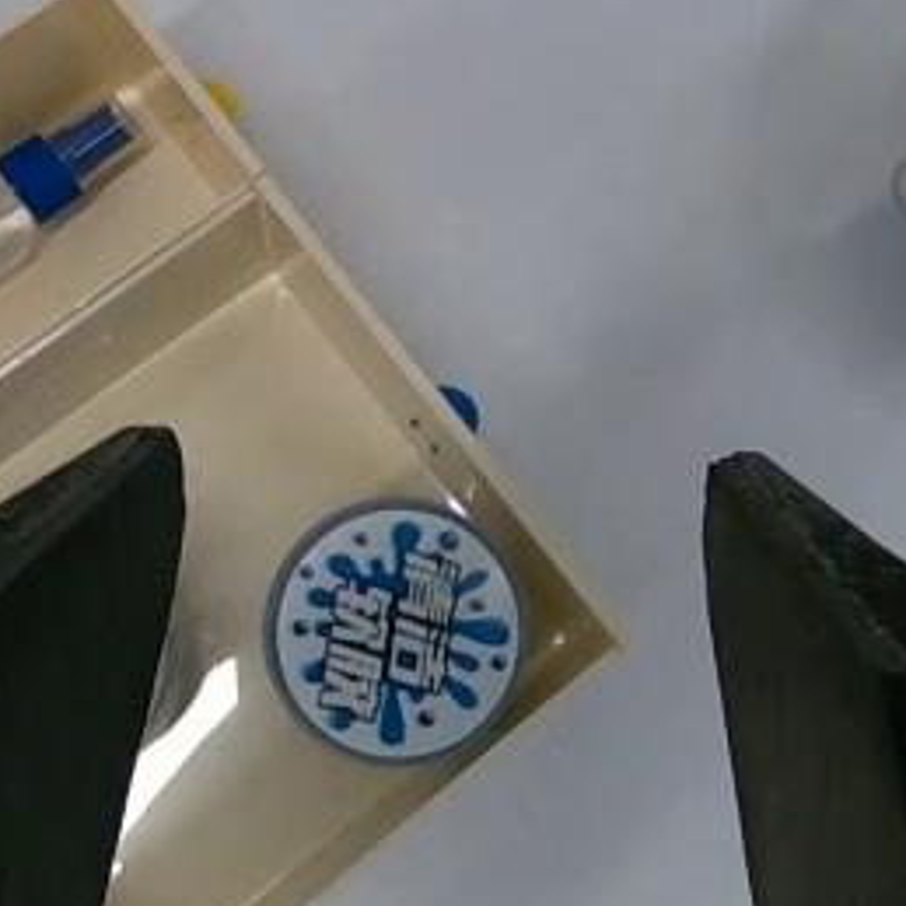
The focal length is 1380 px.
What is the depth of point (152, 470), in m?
0.14
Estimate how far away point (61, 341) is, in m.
0.34
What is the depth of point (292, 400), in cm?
40.8
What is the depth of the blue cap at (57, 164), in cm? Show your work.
Physical size ≈ 3.7 cm
Edge pixels: (17, 195), (120, 118)
Size in pixels = √((120 - 17)² + (195 - 118)²) = 129 px
Distance from the camera = focal length · physical size / size in pixels = 1380 · 3.7 / 129 = 39.6 cm
